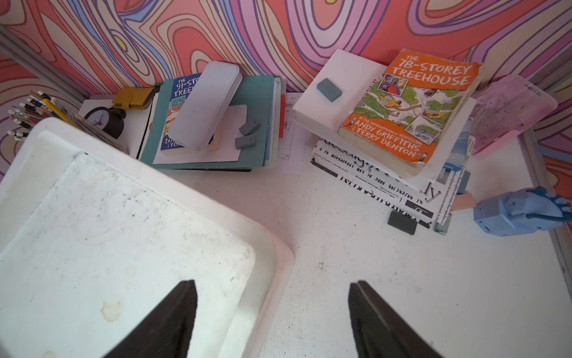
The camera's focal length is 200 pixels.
In the wrist image, what vertical offset does the orange book at 396,126 have from the end effector's pointing axis in centimeters? -> 1.8 centimetres up.
For alignment with the orange book at 396,126, what lateral step should the arm take in centimeters? -> 18.4 centimetres to the right.
How far back from the lens is the orange book at 396,126 in centimeters? -> 31.1 centimetres.
